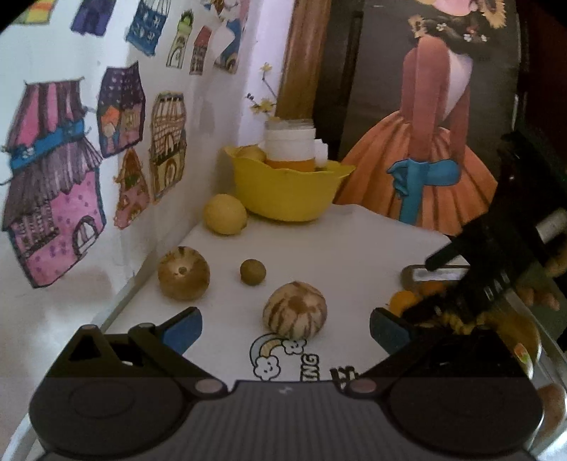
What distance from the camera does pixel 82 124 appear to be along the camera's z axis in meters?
0.108

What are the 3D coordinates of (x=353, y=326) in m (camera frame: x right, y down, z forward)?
(0.065, 0.078, 0.242)

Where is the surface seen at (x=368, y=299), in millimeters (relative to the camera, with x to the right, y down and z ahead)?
(94, 61, 284)

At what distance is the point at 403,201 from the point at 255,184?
576mm

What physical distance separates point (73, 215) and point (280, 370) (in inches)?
7.12

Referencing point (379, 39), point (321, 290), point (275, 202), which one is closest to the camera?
point (321, 290)

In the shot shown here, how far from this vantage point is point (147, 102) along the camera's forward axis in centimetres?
17.0

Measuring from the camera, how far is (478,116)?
60.3 cm

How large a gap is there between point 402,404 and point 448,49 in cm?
92.5

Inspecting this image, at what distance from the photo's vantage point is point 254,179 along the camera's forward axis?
0.372 meters

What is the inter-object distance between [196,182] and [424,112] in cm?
69.0

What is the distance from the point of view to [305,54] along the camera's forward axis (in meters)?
0.423

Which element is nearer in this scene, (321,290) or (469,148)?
(321,290)

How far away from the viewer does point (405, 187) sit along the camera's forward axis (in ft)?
2.458

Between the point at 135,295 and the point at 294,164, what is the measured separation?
0.289 metres

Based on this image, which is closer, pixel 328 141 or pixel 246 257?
pixel 246 257

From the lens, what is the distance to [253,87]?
43.4 cm

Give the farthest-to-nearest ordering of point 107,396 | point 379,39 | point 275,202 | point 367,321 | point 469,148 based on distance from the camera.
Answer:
point 469,148
point 379,39
point 275,202
point 367,321
point 107,396

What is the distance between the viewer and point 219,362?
0.594 feet

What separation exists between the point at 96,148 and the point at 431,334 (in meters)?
0.204

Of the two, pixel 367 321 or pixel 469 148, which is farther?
pixel 469 148

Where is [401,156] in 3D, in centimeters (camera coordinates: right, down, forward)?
(34.9, -26.9, 70.6)

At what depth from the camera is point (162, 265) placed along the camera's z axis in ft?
0.715
